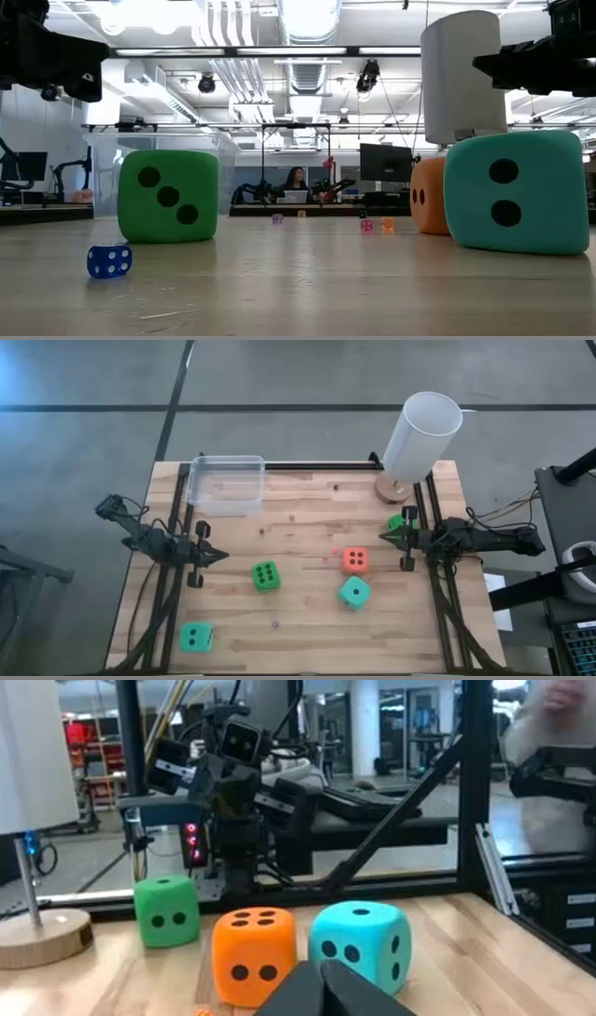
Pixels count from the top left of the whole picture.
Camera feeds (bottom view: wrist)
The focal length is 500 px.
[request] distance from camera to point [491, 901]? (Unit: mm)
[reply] 758
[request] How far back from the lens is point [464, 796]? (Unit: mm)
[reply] 772
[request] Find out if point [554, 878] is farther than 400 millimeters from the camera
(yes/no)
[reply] Yes.
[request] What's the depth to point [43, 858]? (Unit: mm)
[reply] 4453
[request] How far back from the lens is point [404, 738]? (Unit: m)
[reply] 4.516
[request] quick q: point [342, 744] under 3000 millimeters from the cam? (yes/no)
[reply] No.
